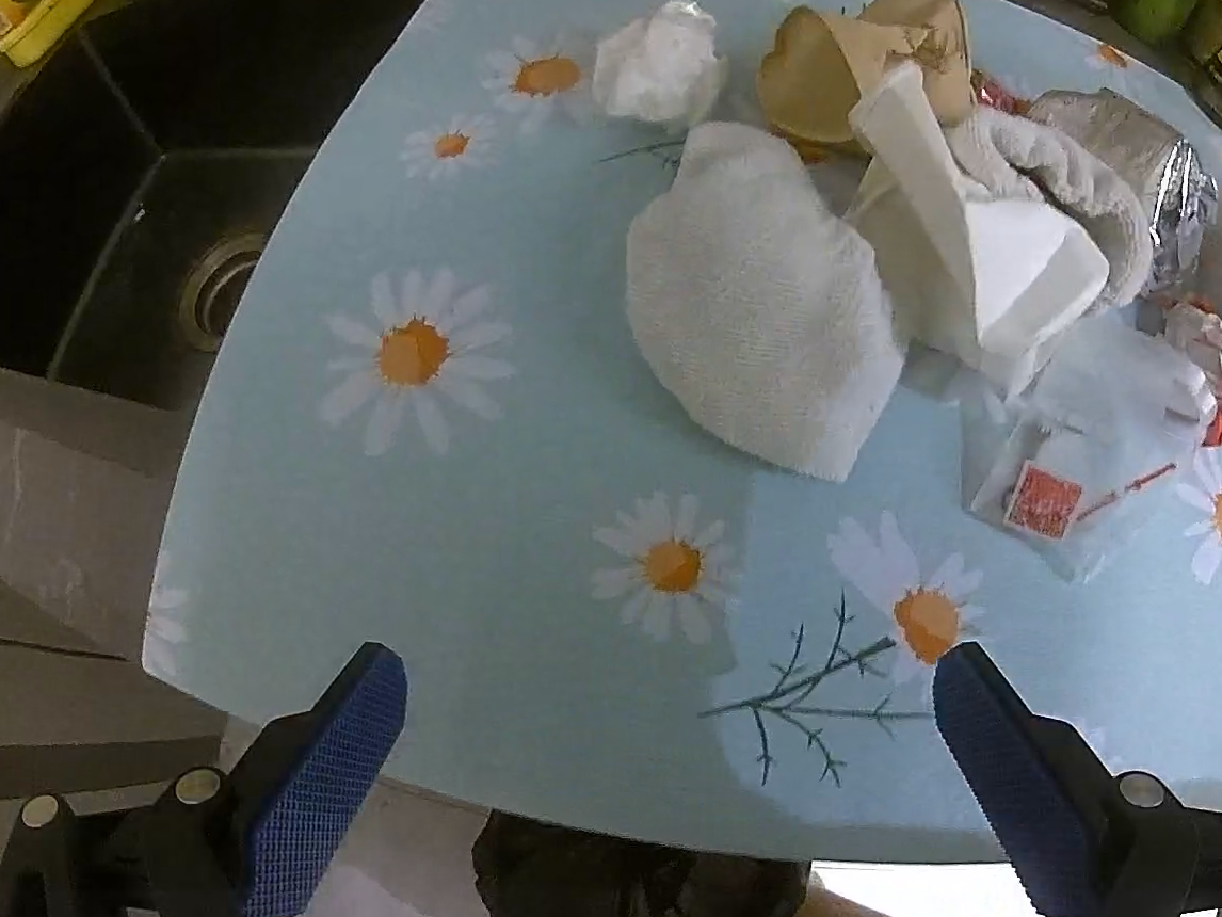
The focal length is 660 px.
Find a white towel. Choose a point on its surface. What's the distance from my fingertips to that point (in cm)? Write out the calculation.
Where the fingertips would meet: pixel (674, 640), depth: about 13.1 cm
White towel: pixel (757, 306), depth: about 15.5 cm
Forward = object depth - fingertip depth = 15.5 - 13.1 = 2.4 cm
Right of the fingertips: about 2.0 cm
Down from the fingertips: about -7.4 cm
Straight-line distance = sqrt(forward^2 + right^2 + down^2) = sqrt(2.4^2 + 2.0^2 + (-7.4)^2) = 8.0 cm
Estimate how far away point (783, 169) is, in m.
0.16
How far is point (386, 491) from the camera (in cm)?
17.9
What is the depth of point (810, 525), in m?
0.18
